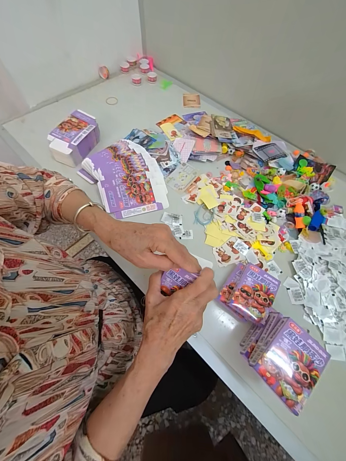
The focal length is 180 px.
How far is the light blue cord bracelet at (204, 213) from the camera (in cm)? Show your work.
Edges: (204, 204), (195, 222)
Real span ≈ 5.0 cm
Apparent span = sqrt((204 - 195)^2 + (222 - 204)^2) = 20 px
Depth = focal length * real span / apparent span = 180 * 5.0 / 20 = 45.0 cm
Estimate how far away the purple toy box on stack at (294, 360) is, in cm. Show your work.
Edges: (261, 334), (314, 387)
Real span ≈ 10.5 cm
Apparent span = sqrt((314 - 261)^2 + (387 - 334)^2) = 75 px
Depth = focal length * real span / apparent span = 180 * 10.5 / 75 = 25.2 cm
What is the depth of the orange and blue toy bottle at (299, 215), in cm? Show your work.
Edges: (298, 202), (299, 229)
Real span ≈ 6.5 cm
Apparent span = sqrt((299 - 298)^2 + (229 - 202)^2) = 27 px
Depth = focal length * real span / apparent span = 180 * 6.5 / 27 = 43.3 cm
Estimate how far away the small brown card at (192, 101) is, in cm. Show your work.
Edges: (182, 101), (200, 101)
Real span ≈ 6.5 cm
Apparent span = 200 - 182 = 18 px
Depth = focal length * real span / apparent span = 180 * 6.5 / 18 = 65.0 cm
